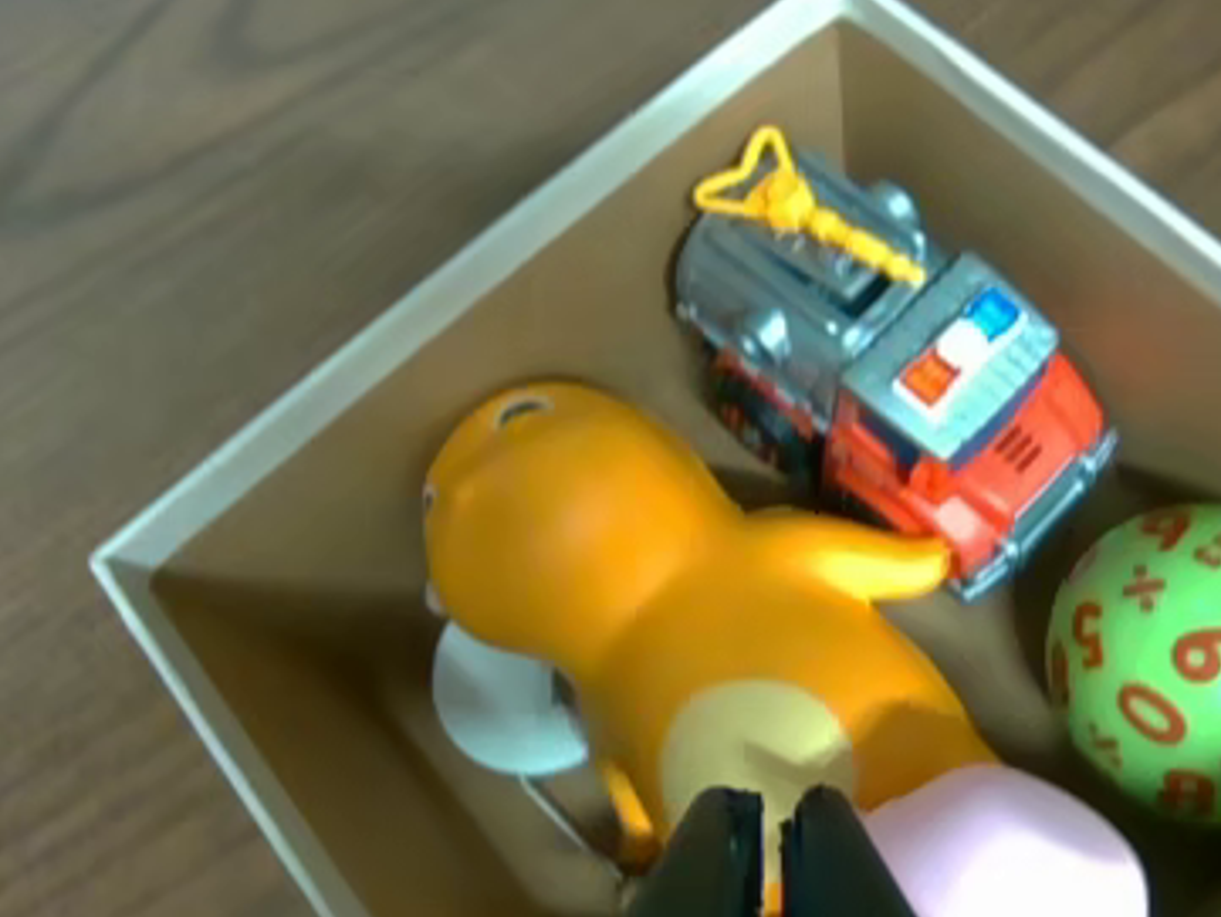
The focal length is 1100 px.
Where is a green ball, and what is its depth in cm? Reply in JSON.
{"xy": [1212, 654], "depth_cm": 20.8}
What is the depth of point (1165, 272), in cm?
20.6
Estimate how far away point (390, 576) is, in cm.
27.0
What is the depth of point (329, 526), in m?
0.239
